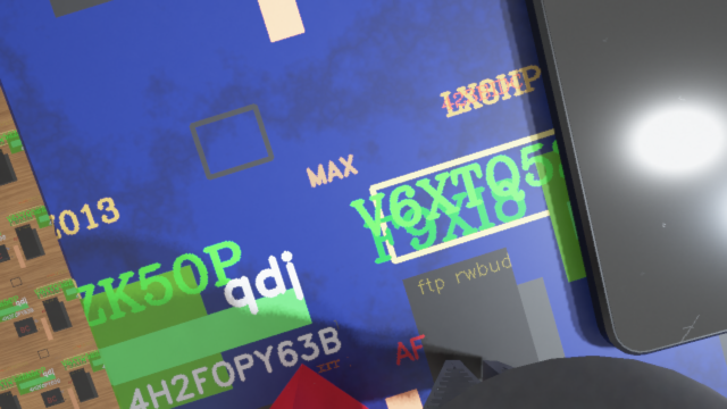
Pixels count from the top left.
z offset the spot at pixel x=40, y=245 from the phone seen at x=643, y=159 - 93.1 centimeters
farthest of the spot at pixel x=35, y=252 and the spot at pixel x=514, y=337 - the spot at pixel x=35, y=252
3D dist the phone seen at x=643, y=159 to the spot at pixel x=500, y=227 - 4.4 centimeters
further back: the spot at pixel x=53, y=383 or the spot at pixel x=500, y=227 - the spot at pixel x=53, y=383
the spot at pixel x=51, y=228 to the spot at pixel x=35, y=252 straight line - 6.5 centimeters
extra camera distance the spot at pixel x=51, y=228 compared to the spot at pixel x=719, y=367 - 91.5 centimeters
